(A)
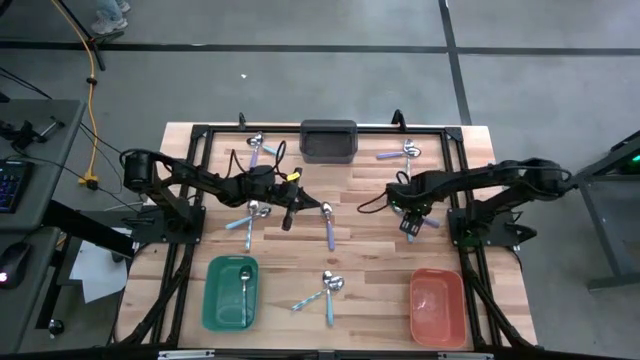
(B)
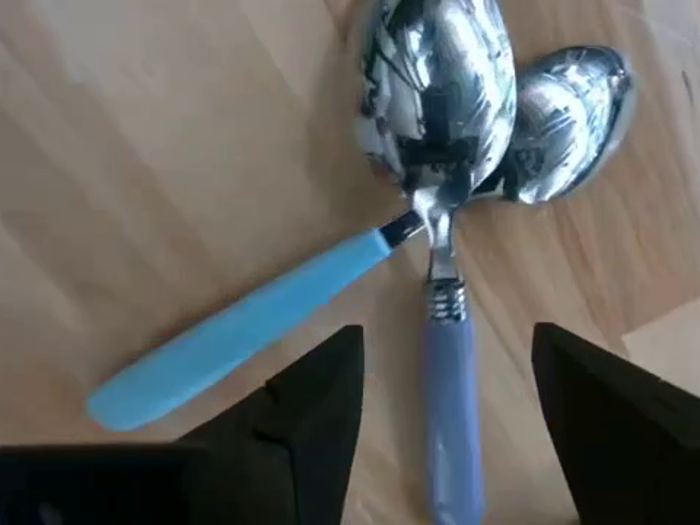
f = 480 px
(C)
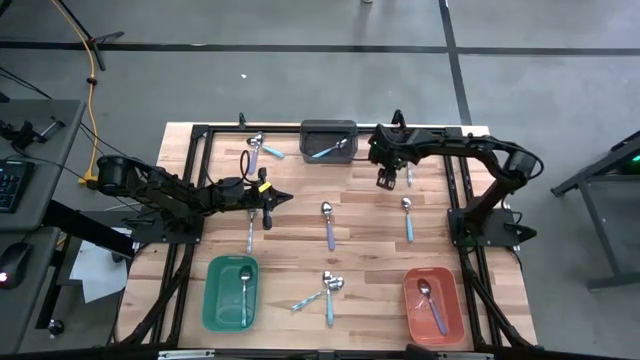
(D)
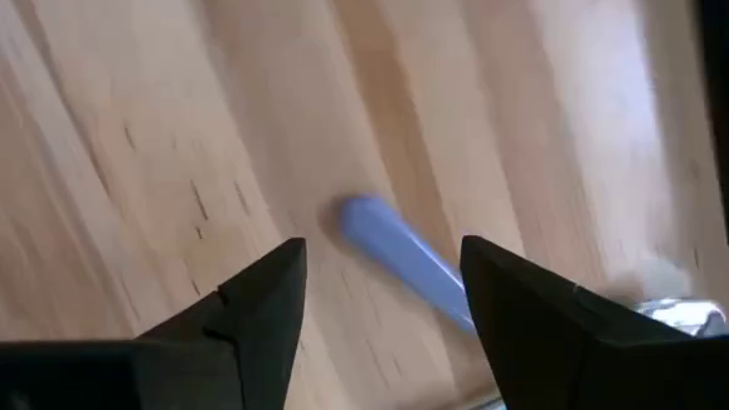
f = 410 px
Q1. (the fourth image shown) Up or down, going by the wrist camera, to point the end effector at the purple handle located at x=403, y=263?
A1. down

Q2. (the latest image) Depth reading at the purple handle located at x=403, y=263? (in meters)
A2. 0.161 m

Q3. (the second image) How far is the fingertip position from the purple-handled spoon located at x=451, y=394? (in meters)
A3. 0.036 m

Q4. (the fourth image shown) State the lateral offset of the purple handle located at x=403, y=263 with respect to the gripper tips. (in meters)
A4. 0.011 m right

